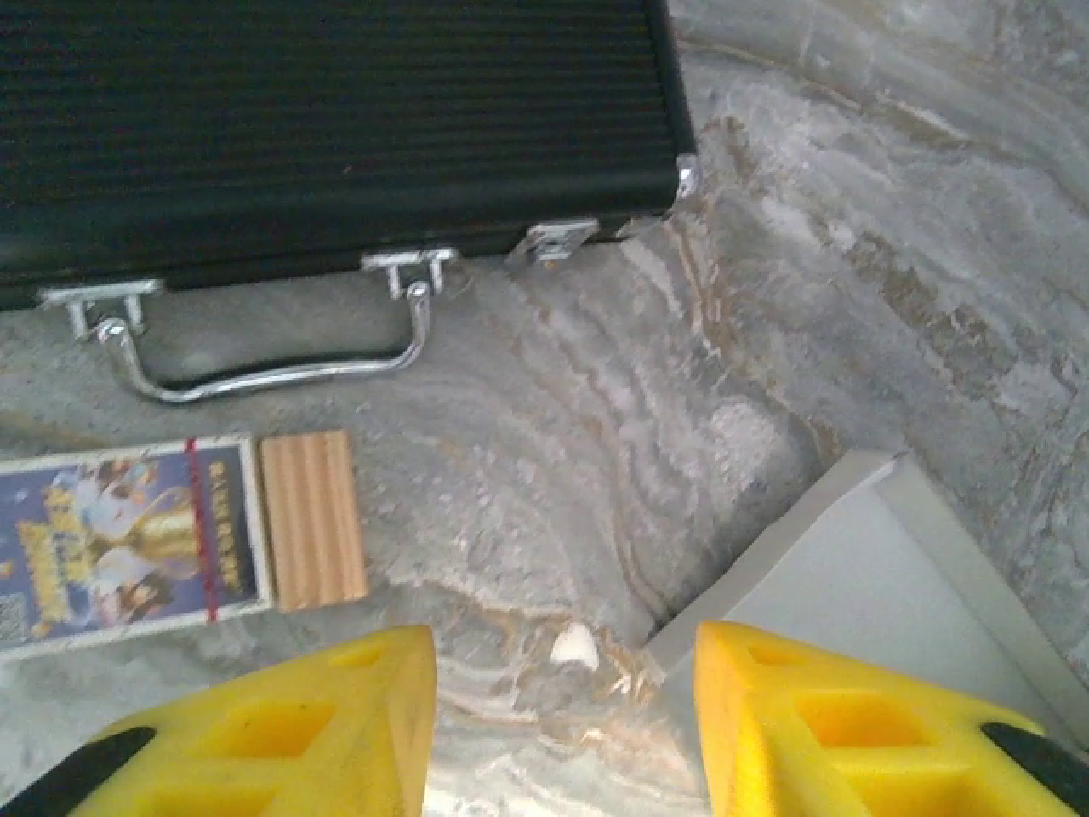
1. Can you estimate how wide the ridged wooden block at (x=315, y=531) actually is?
Probably around 0.030 m.
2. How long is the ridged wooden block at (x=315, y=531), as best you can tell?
Best guess, 0.060 m.
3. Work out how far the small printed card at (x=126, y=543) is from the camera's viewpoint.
Around 0.210 m.
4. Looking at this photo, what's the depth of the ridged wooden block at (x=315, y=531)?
It's roughly 0.232 m from the lens.
